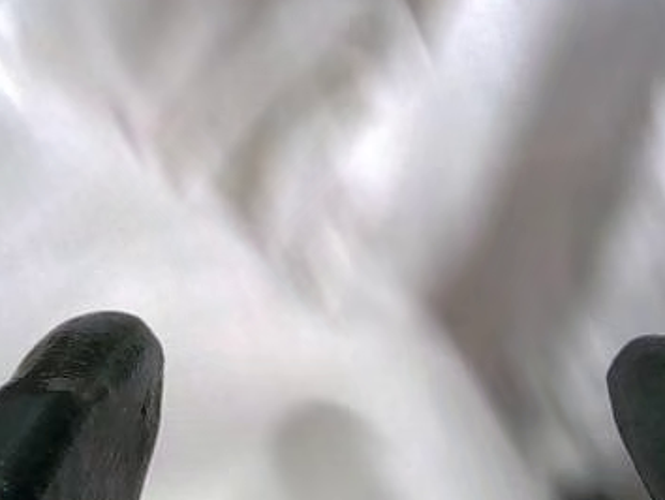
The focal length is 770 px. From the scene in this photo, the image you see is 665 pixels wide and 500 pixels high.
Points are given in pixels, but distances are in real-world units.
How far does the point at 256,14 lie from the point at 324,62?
2.1 cm

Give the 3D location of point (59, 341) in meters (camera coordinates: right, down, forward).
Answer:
(-0.031, 0.011, 0.087)

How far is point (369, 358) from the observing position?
0.497ft

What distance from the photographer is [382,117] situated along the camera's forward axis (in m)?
0.190

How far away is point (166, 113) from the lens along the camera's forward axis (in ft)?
0.644

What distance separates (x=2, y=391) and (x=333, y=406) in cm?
8.2

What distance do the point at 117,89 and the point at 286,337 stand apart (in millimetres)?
85

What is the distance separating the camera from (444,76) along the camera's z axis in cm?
18.8

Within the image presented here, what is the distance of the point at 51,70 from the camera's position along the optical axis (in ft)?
0.657

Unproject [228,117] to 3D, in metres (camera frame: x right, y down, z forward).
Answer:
(-0.026, -0.033, 0.197)

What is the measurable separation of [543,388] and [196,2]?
139 millimetres

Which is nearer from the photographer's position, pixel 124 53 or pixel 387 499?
pixel 387 499

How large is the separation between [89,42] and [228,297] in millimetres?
84

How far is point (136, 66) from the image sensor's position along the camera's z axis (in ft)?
0.656

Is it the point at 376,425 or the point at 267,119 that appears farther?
the point at 267,119

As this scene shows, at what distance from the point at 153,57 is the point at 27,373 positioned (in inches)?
5.34

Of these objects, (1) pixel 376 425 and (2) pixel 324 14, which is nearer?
(1) pixel 376 425

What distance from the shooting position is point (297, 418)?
0.149 metres

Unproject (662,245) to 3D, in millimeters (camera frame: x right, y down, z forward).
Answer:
(94, -1, 215)

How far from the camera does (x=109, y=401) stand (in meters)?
0.079

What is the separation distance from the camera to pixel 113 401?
8.1 cm
